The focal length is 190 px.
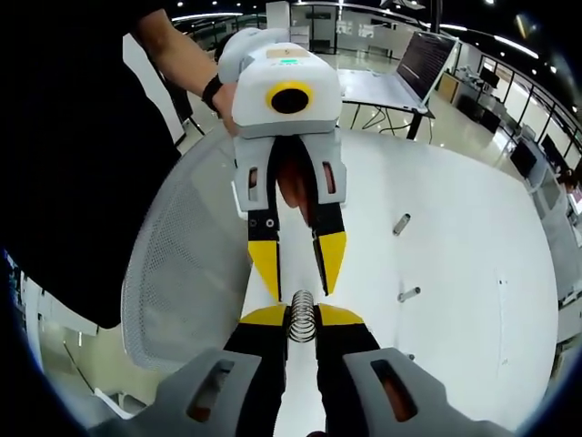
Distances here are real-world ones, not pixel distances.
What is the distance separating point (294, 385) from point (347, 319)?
9.36 inches

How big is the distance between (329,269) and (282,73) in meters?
0.132

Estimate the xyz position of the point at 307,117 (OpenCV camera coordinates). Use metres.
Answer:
(0.006, -0.071, 0.117)

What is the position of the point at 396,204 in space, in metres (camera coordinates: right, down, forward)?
(0.216, -0.040, 0.386)

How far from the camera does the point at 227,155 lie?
1.116 ft

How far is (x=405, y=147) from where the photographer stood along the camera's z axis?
1.647 feet

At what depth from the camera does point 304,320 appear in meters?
0.107

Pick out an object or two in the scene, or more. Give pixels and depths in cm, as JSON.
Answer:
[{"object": "small metal spring", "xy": [302, 319], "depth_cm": 10.8}]

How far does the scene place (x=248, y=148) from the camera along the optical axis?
13.9 centimetres

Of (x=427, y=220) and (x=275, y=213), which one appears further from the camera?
(x=427, y=220)

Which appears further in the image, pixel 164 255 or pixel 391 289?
pixel 391 289

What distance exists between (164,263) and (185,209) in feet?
0.308

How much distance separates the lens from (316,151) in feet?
0.465

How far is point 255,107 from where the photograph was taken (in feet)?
0.340

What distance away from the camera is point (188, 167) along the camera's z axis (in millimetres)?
267

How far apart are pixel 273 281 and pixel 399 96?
569mm

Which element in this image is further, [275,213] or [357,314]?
[357,314]

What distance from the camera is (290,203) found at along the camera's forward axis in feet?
0.554
